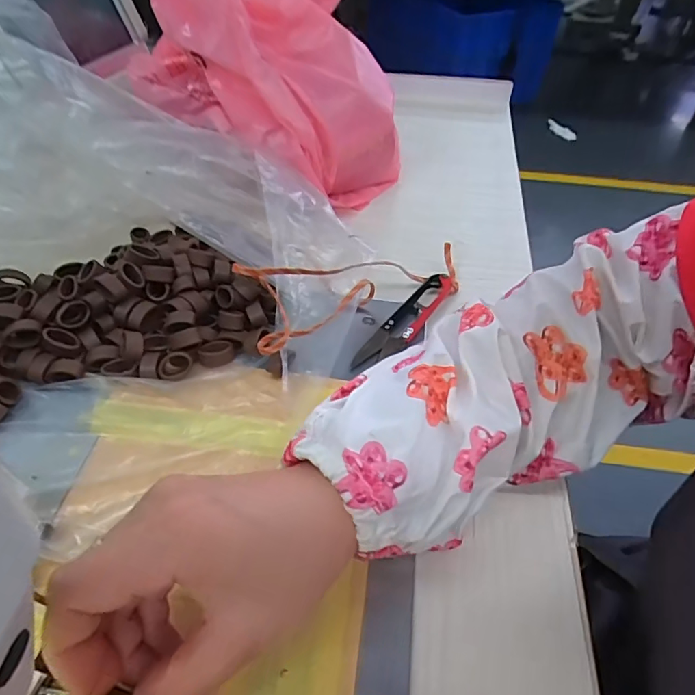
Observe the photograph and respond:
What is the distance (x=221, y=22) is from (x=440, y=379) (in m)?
0.322

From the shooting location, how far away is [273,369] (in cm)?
29.6

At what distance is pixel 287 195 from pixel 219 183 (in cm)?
4.6

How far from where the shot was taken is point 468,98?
0.561m

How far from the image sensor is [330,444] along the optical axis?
0.659ft

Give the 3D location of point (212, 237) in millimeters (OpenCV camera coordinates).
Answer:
(-89, -73, 326)

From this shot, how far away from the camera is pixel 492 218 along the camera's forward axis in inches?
16.88

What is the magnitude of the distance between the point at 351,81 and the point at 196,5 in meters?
0.131

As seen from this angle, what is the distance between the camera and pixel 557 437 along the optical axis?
248 millimetres

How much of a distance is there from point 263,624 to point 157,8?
0.476 meters

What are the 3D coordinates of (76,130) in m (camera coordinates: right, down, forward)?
(-0.171, -0.137, 0.311)

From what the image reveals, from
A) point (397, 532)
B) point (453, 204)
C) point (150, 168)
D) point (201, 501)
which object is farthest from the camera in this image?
point (453, 204)

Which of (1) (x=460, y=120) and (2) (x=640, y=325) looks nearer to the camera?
(2) (x=640, y=325)

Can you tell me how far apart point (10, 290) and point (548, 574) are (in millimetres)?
357

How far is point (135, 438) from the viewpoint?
0.272 m

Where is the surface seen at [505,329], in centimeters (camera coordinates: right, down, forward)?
(7.4, -0.8, 23.1)

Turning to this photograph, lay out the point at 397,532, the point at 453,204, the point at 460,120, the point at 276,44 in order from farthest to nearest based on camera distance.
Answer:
1. the point at 460,120
2. the point at 453,204
3. the point at 276,44
4. the point at 397,532

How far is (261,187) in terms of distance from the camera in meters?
0.337

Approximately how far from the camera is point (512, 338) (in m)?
0.232

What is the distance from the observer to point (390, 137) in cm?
42.5

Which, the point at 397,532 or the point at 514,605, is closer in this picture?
the point at 397,532

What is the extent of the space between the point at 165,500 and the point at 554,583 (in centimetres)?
17.8

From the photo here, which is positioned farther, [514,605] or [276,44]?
[276,44]
